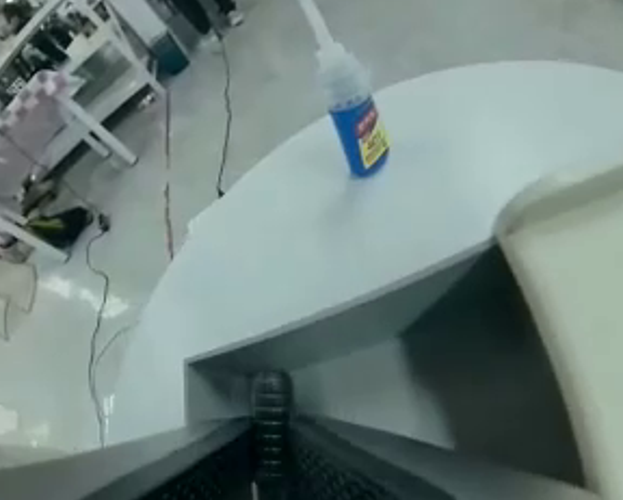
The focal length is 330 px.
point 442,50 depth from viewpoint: 141.2 centimeters
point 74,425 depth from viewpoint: 118.6 centimeters
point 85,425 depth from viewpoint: 116.9 centimeters
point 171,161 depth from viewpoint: 184.3 centimeters
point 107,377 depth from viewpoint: 124.6 centimeters
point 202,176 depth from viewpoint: 162.5 centimeters
